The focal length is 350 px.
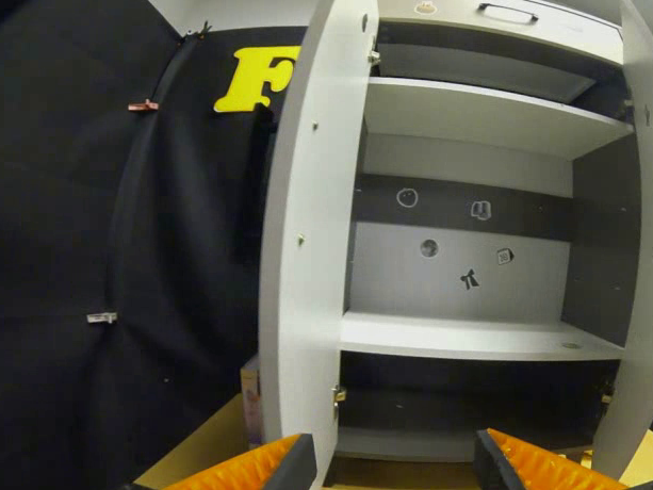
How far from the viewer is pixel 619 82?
1.337ft

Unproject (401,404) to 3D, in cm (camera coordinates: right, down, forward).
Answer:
(14.0, 36.5, 60.6)

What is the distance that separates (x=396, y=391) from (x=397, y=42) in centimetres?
84.2

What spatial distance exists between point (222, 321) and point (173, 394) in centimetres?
36.4

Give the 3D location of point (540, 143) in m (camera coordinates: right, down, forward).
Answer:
(0.448, -0.269, 0.607)

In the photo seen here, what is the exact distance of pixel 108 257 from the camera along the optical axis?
0.914 m

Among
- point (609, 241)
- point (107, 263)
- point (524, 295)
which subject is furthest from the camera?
point (107, 263)

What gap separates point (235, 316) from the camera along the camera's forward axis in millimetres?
995

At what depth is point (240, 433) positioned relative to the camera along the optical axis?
658mm

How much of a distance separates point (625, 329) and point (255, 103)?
1.183 metres

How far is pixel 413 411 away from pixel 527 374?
0.303 metres

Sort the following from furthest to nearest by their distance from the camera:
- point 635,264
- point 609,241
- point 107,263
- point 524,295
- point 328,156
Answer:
1. point 107,263
2. point 524,295
3. point 609,241
4. point 635,264
5. point 328,156

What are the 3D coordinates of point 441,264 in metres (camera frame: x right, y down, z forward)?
(0.248, 0.047, 0.704)

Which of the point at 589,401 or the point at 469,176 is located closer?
the point at 589,401

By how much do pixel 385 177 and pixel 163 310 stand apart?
80.4 cm

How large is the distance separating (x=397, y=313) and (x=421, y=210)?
0.853 ft

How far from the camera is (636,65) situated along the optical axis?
33.8 cm

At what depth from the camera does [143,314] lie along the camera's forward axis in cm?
96.9

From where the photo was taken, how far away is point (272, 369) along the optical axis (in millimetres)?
212

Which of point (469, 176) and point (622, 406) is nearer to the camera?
point (622, 406)

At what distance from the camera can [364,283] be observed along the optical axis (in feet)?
2.401

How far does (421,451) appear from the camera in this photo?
1.419 ft

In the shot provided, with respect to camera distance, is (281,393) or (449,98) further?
(449,98)
